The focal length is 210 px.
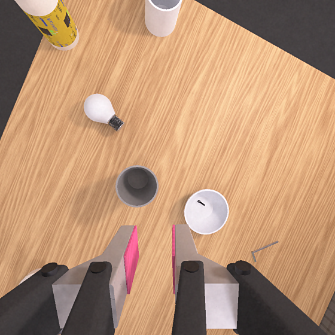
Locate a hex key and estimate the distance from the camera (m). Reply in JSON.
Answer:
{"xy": [262, 248], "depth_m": 0.512}

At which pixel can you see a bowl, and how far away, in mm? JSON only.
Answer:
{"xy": [207, 213], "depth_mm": 488}

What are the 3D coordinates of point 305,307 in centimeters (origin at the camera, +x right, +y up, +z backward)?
(35.5, -35.8, -54.4)

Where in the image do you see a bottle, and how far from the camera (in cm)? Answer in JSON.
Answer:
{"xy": [52, 21], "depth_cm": 34.0}

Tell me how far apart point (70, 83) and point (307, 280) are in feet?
2.385

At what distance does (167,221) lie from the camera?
1.581 ft

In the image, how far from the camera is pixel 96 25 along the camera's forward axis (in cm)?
43.3

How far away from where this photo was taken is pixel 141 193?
1.385 feet

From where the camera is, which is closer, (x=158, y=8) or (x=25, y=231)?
(x=158, y=8)

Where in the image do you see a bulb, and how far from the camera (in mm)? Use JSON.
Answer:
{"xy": [102, 111], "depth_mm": 400}

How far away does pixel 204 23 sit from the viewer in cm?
46.0

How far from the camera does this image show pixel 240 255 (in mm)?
511

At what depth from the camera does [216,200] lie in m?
0.479

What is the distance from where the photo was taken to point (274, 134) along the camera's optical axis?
1.637 feet

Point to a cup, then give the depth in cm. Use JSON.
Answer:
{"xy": [137, 186], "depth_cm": 46.4}

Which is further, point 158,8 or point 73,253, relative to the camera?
point 73,253

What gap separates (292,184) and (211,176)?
0.669 feet

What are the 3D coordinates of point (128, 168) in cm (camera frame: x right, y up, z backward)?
(-6.4, -0.2, -35.4)

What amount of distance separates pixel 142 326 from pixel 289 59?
27.75 inches

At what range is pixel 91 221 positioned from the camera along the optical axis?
461 millimetres

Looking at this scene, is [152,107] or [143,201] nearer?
[143,201]

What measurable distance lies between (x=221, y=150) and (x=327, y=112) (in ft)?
0.918
